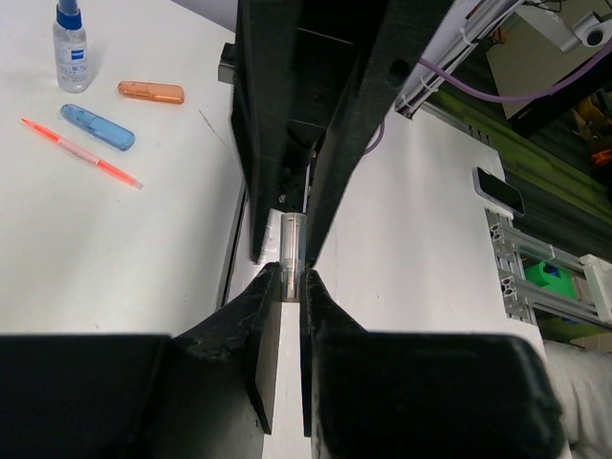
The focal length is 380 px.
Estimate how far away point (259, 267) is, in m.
0.478
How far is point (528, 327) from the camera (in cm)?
69.2
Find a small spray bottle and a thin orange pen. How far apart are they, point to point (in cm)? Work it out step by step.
Small spray bottle: at (69, 32), depth ≈ 40.1 cm
Thin orange pen: at (75, 150), depth ≈ 42.9 cm
Offset across the image ≈ 12.1 cm
Depth offset = 42.9 − 40.1 = 2.8 cm
Distance = √(offset across the image² + depth offset²) = √(12.1² + 2.8²) = 12.4 cm
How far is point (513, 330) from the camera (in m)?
0.669
